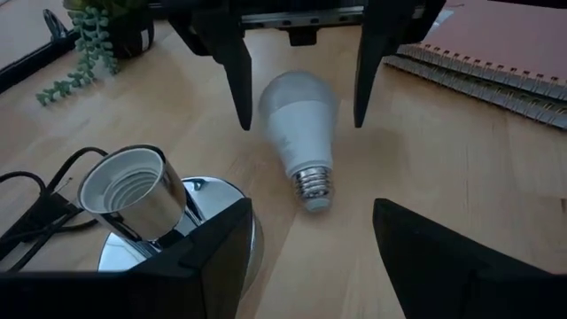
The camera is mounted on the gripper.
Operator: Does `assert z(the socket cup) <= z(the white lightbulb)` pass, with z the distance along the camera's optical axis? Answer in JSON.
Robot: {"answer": "yes"}
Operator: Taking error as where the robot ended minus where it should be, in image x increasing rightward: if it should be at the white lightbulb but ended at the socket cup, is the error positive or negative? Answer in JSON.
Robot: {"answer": "negative"}
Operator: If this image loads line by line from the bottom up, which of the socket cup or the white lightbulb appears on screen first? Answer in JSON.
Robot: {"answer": "the socket cup"}
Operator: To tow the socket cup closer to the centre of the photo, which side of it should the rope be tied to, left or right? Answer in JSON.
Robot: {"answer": "right"}
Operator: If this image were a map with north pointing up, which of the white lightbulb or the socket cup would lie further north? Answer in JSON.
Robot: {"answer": "the white lightbulb"}
